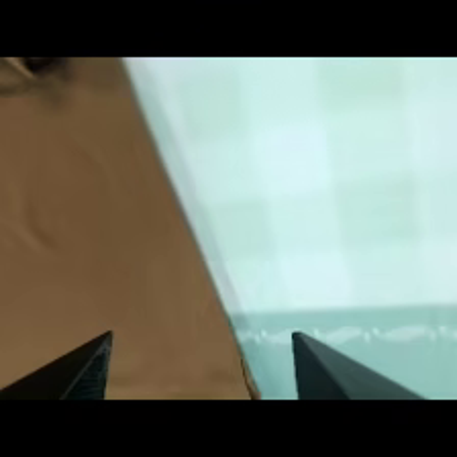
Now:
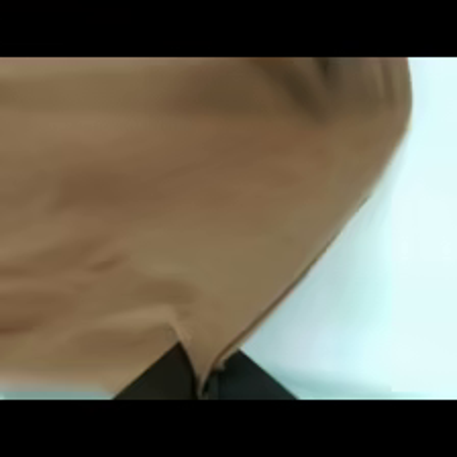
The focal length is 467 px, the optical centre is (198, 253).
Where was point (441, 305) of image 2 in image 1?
[221, 253]
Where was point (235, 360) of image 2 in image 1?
on the gripper
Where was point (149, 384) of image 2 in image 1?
on the gripper
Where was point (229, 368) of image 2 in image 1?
on the gripper
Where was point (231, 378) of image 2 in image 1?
on the gripper
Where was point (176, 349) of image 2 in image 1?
on the gripper
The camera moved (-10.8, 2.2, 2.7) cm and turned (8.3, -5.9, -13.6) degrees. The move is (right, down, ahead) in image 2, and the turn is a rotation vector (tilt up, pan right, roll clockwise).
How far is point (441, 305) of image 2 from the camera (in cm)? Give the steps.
In image 1: (221, 253)
Lens distortion: small
Corrected for the turn = (221, 253) rotated by (-8.3, 5.9, 13.6) degrees = (261, 332)
Shift in x = 261 − 441 = -180 px
Pixels from centre = 261 − 198 = 63 px
Depth = (focal length × move right − pixels from centre × move ahead) / shift = (467 × (-10.8) − 63 × 2.7) / (-180) = (-5043.6 − 170.1) / (-180) = -5213.7 / (-180) = 29.0 cm
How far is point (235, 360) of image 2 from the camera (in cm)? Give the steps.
In image 1: it moves with the camera, so can't triangulate
Estimated depth ≈ 16.0 cm
